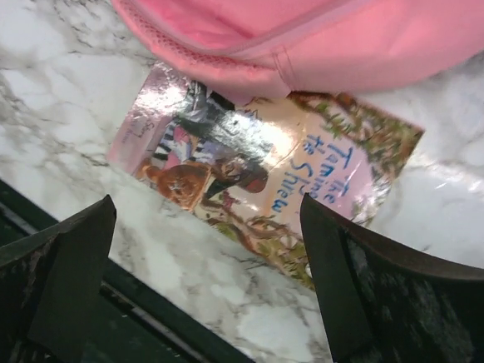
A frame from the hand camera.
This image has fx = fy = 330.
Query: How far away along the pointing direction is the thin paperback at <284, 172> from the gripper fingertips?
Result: 6.3 cm along the approach axis.
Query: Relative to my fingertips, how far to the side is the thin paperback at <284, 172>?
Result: Estimate: 5.2 cm right.
